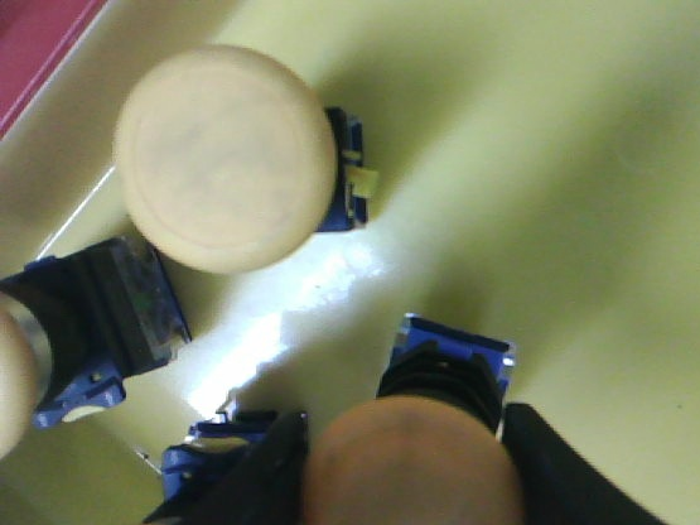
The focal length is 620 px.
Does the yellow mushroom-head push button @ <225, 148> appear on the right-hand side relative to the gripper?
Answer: nope
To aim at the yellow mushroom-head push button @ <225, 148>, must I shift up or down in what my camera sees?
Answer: up
